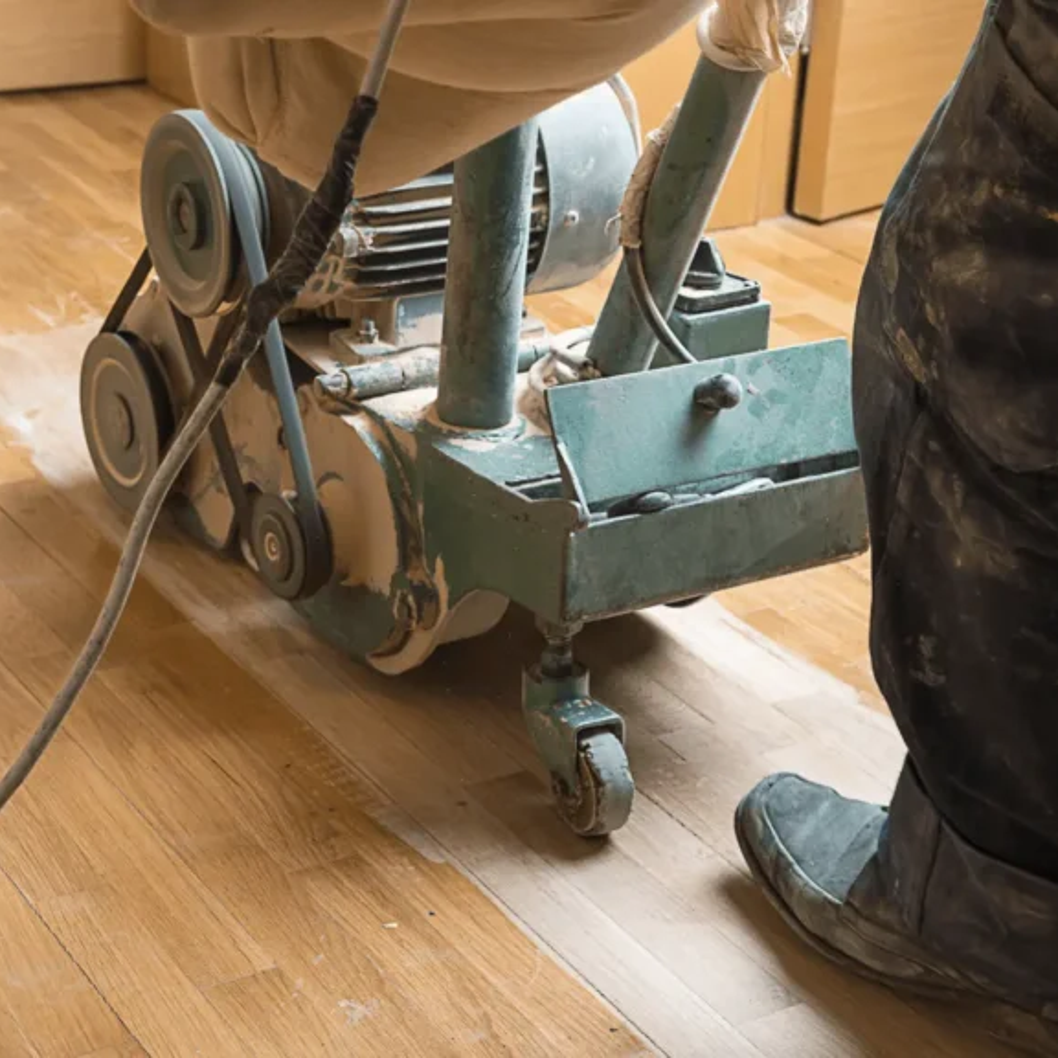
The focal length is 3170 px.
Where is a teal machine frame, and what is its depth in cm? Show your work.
Position in the image: (474, 428)
Opposite edges: (85, 366), (858, 483)
Apparent span = sqrt((858 - 85)**2 + (483 - 366)**2) = 782 px
True span ~ 50.0 cm
Distance = focal length * true span / apparent span = 3170 * 50.0 / 782 = 202.7 cm
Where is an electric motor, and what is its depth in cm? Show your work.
Position in the image: (379, 221)
Opposite edges: (146, 228), (623, 195)
Apparent span = sqrt((623 - 146)**2 + (228 - 195)**2) = 478 px
True span ~ 32.6 cm
Distance = focal length * true span / apparent span = 3170 * 32.6 / 478 = 216.2 cm
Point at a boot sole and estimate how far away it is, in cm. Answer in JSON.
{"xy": [979, 1001], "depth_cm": 184.1}
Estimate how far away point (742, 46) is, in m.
1.83
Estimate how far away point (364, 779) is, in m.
2.06
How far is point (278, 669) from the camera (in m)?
2.19
